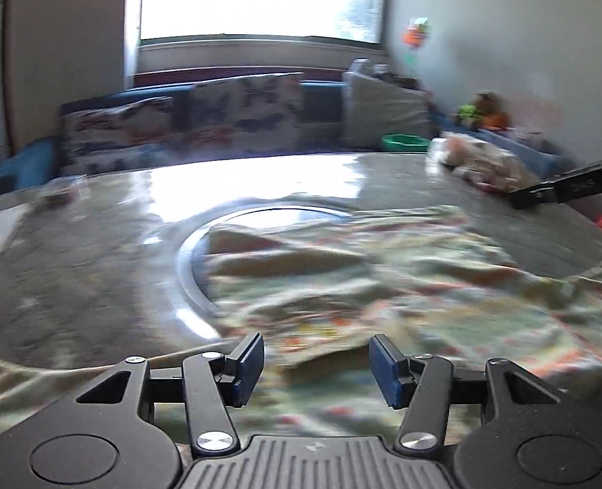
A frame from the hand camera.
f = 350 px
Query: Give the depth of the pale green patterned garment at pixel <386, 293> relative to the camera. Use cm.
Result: Somewhere near 30.3 centimetres.
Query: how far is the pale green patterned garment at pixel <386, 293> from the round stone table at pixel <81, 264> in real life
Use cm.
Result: That's roughly 31.4 centimetres.
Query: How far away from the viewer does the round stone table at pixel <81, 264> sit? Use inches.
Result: Roughly 12.7 inches from the viewpoint.
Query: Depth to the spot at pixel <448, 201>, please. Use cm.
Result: Looks like 52.0 centimetres.
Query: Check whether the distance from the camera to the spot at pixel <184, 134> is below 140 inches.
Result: Yep
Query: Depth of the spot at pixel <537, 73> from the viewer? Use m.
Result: Close to 1.461 metres.
